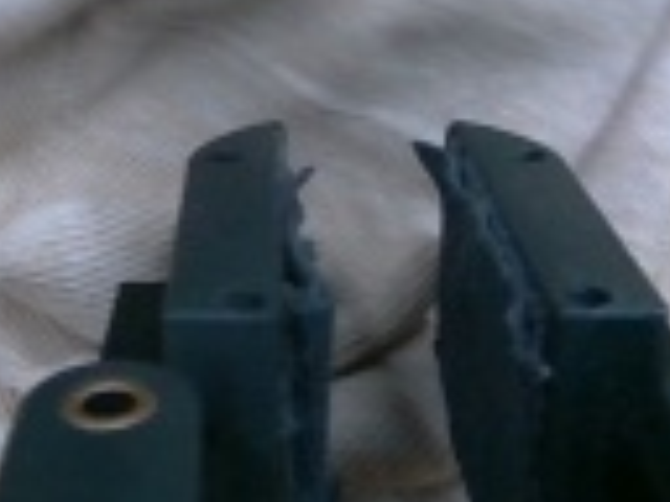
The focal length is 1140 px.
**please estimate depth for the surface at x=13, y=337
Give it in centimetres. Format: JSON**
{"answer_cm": 9.7}

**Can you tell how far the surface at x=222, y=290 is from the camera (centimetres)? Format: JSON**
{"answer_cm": 7.0}

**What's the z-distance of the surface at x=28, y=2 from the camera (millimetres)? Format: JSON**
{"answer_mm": 89}

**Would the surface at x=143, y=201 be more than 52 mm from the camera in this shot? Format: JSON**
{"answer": true}

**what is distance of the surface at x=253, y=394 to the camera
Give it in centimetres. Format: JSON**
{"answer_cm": 6.9}

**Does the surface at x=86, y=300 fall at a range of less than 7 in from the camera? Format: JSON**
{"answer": true}

